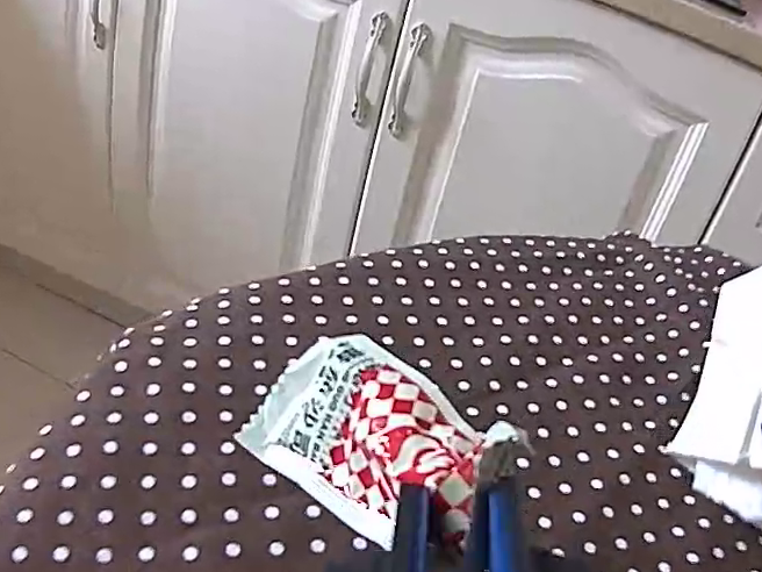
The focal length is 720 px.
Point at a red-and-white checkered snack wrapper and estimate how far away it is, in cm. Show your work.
Pixel: (351, 420)
Edge pixels: (334, 513), (421, 373)
Size in the image = √((421 − 334)² + (513 − 373)²) = 165 px
Physical size ≈ 3.5 cm
Depth = focal length × physical size / size in the image = 720 × 3.5 / 165 = 15.3 cm
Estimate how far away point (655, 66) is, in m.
0.702
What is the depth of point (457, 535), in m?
0.125
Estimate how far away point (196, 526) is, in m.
0.182
